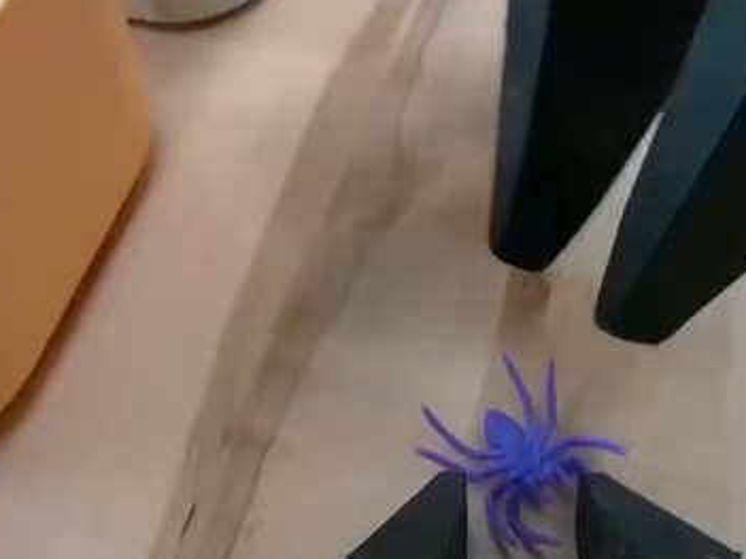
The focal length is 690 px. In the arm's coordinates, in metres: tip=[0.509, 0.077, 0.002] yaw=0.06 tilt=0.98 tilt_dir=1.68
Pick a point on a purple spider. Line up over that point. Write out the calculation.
Purple spider: at (528, 460)
Going straight down, the gripper lands at: (524, 511)
Gap right in the image ≈ 0.002 m
Gap up in the image ≈ 0.010 m
Image right, in the arm's axes = (cos(yaw), sin(yaw)) = (cos(0.06), sin(0.06)) = (0.998, 0.060)
Image up, in the arm's axes = (-sin(yaw), cos(yaw)) = (-0.060, 0.998)
Move = gap right * image right + gap up * image up = 0.002 * (0.998, 0.060) + 0.010 * (-0.060, 0.998) = (0.001, 0.010) m
Target = tip + move = (0.509, 0.077) + (0.001, 0.010) = (0.510, 0.087) m
Distance to move = sqrt(0.001^2 + 0.010^2) = 0.010 m
Already lined up (within 0.02 m)? 0.010 < 0.02, so yes
